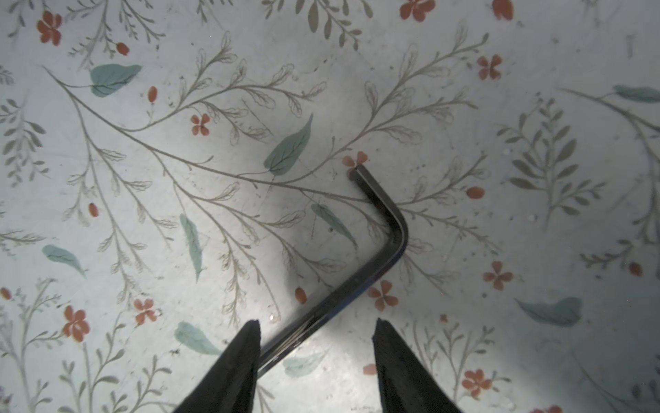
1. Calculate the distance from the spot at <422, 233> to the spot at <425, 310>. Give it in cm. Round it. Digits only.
4
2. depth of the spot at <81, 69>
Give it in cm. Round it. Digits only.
13
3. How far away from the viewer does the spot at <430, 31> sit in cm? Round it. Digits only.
11
